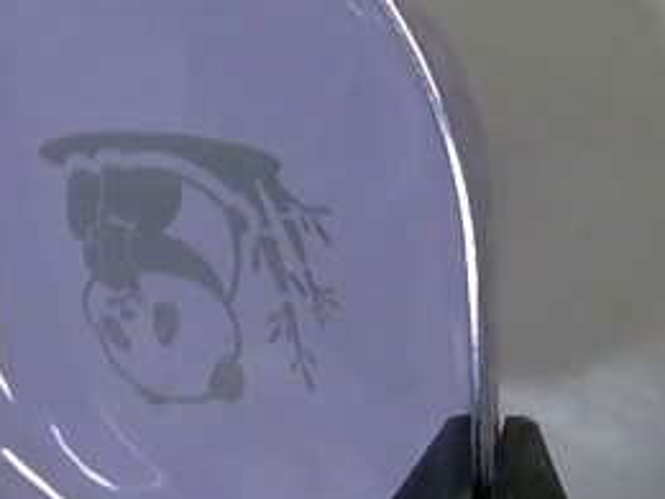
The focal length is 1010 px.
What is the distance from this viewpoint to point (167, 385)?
192 mm

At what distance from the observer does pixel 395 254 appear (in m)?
0.166

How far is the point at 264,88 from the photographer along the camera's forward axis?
0.550ft

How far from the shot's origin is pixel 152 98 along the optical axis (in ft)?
0.579

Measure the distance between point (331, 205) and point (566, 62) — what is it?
0.059 meters

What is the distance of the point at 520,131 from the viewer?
20.1cm

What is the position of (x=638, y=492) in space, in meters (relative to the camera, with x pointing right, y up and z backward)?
(0.066, -0.053, -0.208)

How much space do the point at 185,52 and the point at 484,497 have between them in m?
0.094

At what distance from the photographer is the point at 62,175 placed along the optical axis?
7.42 inches

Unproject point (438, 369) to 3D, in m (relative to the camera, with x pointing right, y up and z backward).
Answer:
(0.018, -0.020, -0.167)

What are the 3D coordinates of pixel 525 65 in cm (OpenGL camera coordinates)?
(3.8, 3.6, -19.7)

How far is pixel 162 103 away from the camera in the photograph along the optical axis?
0.176m

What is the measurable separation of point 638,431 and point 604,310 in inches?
1.08

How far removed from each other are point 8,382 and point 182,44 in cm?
7.7

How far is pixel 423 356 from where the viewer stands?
16.8 centimetres

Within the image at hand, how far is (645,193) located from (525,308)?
3.6cm

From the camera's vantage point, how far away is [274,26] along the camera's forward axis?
16.4cm

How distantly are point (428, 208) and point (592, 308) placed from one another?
6.0 centimetres
